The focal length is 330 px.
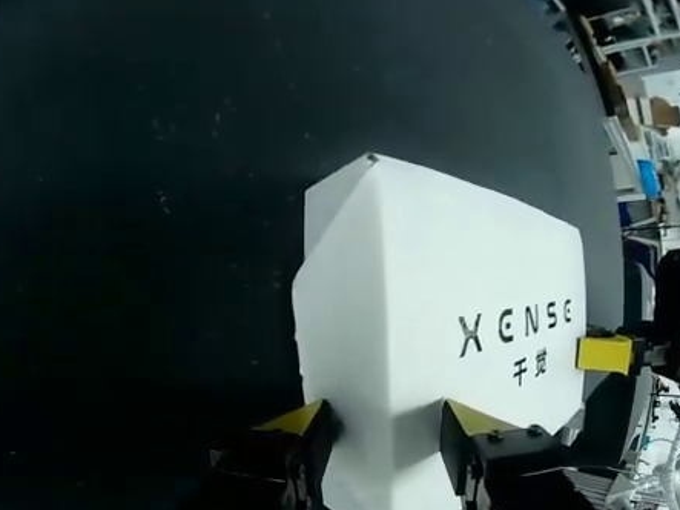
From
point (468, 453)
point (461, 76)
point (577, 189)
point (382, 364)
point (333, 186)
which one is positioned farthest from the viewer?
point (577, 189)

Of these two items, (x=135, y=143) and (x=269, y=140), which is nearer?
(x=135, y=143)

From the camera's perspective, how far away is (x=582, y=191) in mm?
329

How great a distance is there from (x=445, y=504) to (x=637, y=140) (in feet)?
5.71

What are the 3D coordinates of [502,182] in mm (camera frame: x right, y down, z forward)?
(115, -56, 209)

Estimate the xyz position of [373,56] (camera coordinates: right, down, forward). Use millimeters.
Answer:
(15, -113, 158)

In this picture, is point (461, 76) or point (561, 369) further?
point (461, 76)

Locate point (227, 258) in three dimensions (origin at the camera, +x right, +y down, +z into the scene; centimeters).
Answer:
(-4.0, 0.1, 11.0)

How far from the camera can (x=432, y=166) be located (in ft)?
0.56

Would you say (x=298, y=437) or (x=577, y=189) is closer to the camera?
(x=298, y=437)

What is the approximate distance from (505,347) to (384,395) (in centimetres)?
7.0

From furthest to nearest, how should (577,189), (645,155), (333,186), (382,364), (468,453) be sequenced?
(645,155) → (577,189) → (333,186) → (382,364) → (468,453)

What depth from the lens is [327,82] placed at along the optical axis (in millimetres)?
140

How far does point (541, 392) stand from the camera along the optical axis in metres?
0.14

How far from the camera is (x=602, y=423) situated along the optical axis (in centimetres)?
71.2

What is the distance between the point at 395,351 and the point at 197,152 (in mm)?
98

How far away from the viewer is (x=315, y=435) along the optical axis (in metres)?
0.09

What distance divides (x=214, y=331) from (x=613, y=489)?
1996 mm

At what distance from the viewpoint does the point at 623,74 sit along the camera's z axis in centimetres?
199.9

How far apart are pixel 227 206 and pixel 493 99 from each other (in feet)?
0.74

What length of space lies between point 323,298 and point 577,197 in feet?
1.20

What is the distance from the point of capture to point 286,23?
130 mm

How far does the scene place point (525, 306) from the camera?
13.9cm
